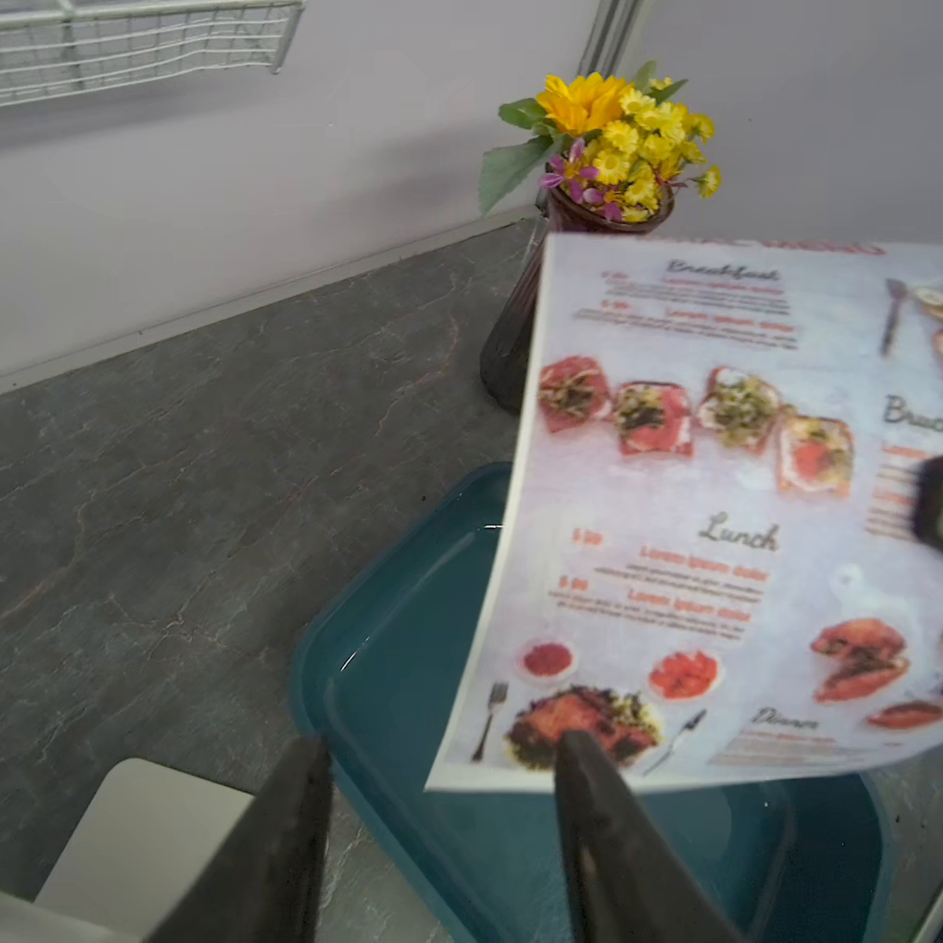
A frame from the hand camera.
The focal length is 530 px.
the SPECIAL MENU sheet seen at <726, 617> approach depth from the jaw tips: 1.4 in
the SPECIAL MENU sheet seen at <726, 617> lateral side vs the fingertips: right
